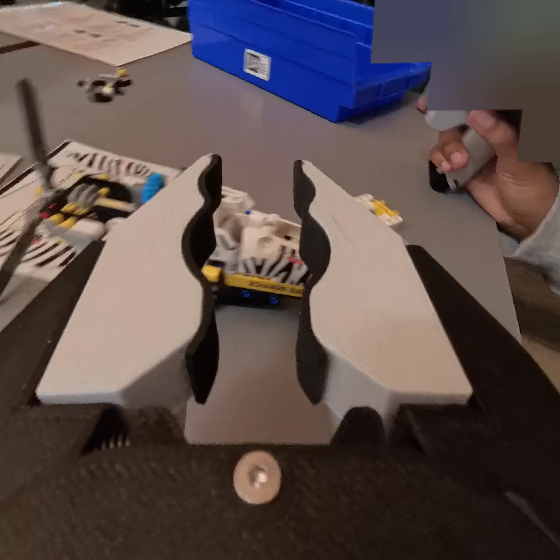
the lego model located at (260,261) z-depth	0.202 m
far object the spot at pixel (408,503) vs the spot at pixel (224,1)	the spot at pixel (224,1)
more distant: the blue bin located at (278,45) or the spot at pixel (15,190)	the blue bin located at (278,45)
